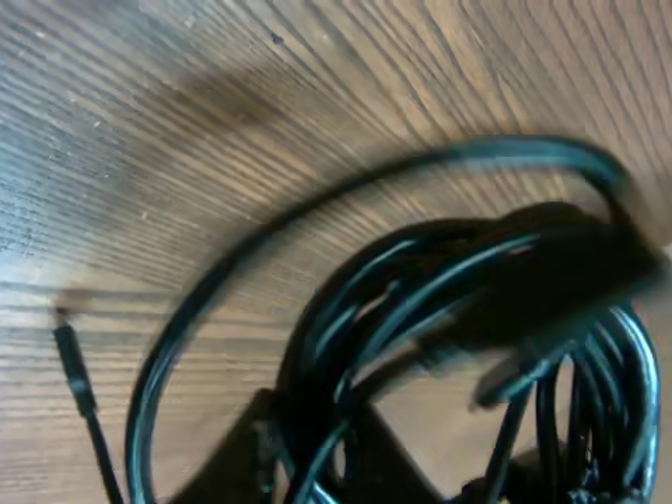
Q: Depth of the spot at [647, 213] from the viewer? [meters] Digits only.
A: 0.424
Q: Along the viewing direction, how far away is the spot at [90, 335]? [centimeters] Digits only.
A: 18.7
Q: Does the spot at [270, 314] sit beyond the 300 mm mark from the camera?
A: no
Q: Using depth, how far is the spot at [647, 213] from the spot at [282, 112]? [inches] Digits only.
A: 15.6
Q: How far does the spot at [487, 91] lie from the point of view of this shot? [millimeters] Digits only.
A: 221
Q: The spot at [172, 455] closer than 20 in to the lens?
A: yes
